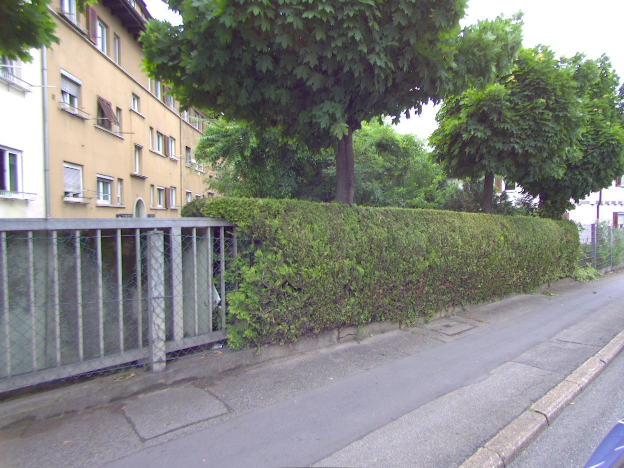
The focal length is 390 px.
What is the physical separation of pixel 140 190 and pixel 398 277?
17.3 metres

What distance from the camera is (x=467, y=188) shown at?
43.5 feet

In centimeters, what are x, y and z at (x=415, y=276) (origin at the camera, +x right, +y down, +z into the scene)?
(141, 56, 525)

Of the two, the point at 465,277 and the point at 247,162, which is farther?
the point at 247,162

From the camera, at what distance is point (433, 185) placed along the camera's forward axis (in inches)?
484

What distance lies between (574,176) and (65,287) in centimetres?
1091

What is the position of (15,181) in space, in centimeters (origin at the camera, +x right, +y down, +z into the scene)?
(-838, -142, 1110)

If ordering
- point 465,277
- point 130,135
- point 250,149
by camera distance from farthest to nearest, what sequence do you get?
point 130,135 → point 250,149 → point 465,277

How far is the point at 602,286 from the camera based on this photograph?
9.71 metres

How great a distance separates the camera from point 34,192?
37.5 ft

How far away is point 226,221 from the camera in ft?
11.9

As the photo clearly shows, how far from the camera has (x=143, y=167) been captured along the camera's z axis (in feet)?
63.7

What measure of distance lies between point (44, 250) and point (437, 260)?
464 cm

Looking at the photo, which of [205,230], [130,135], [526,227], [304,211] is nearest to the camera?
[205,230]

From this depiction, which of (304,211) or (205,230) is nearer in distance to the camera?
(205,230)

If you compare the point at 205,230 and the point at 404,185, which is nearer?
the point at 205,230

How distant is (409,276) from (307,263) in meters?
1.86

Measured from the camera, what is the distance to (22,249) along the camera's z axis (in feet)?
9.08

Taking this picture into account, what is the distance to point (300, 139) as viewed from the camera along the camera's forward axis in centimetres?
485

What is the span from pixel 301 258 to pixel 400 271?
1.68 meters

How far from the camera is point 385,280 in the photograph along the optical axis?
485 cm

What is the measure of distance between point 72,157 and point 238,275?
41.9 ft

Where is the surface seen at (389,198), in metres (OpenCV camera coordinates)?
(2.44, -1.07, 12.11)
